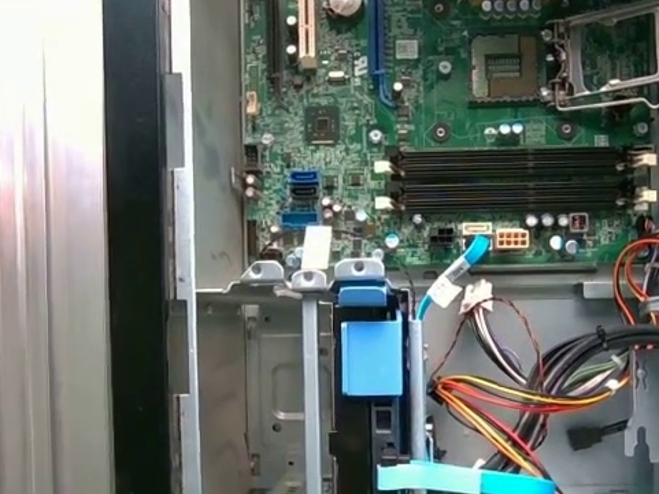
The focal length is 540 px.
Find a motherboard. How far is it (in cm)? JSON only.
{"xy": [407, 129], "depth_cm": 32.7}
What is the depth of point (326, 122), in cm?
32.9
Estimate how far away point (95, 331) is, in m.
0.359
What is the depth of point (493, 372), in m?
0.339
